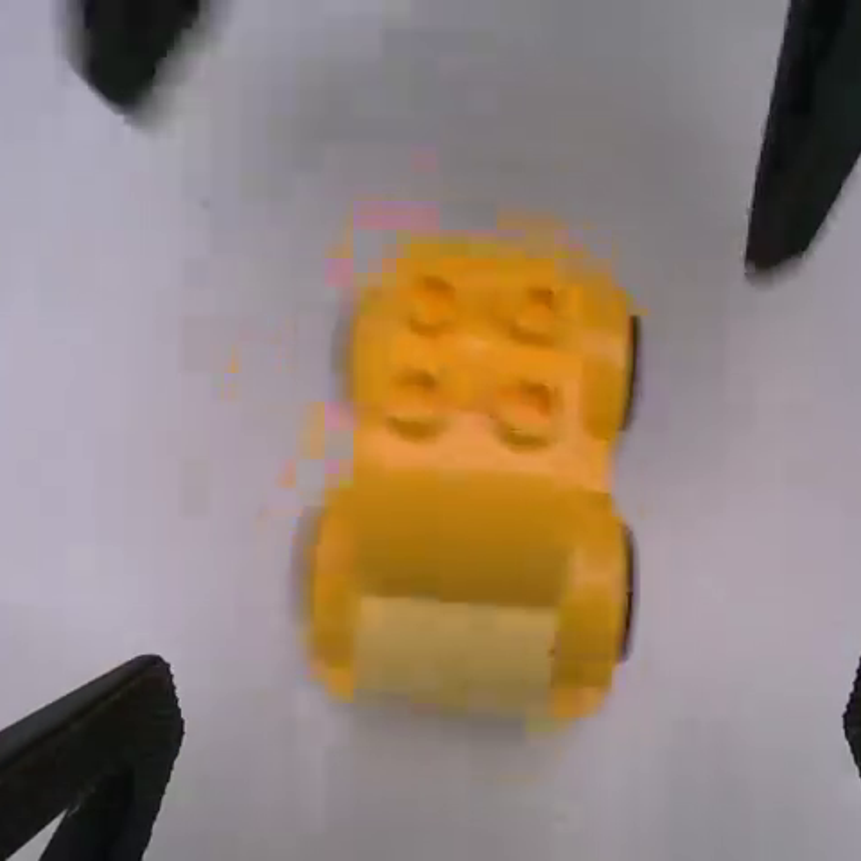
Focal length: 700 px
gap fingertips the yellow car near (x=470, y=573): 0.7 inches
